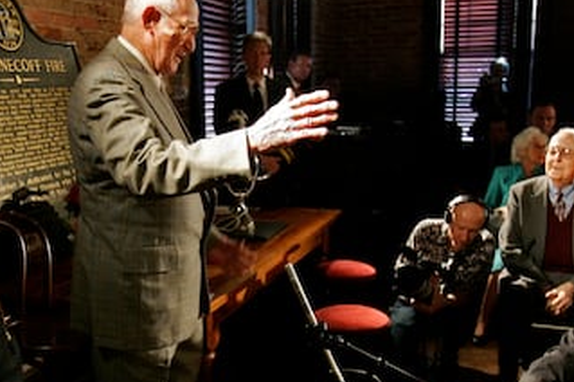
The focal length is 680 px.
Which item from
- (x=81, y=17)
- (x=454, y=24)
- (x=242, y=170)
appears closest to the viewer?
(x=242, y=170)

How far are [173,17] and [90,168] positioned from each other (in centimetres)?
50

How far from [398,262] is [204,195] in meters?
1.95

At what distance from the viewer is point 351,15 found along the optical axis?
28.5 feet

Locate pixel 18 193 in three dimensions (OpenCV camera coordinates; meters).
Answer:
(-1.12, 0.01, 2.75)

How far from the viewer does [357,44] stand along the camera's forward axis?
28.5ft

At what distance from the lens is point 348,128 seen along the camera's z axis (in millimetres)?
6577

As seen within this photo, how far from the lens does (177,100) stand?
15.7 feet

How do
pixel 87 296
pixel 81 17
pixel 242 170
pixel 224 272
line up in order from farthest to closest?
pixel 81 17 > pixel 224 272 > pixel 87 296 > pixel 242 170

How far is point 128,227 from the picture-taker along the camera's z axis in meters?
1.90

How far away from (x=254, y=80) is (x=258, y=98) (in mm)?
147

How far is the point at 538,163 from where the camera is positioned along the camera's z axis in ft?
16.0

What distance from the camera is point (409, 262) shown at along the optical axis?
148 inches

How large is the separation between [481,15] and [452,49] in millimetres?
481

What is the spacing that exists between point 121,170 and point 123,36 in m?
0.53

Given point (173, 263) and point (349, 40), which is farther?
point (349, 40)

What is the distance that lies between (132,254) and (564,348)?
162 cm

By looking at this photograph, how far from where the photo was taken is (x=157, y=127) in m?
1.96

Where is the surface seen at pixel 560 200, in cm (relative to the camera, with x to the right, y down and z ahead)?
(148, 6, 385)

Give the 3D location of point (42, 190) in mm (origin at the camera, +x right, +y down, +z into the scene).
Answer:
(-1092, -7, 2939)

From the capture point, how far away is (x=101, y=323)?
193 cm

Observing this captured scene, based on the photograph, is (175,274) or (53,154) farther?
(53,154)

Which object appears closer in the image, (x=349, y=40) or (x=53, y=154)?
(x=53, y=154)
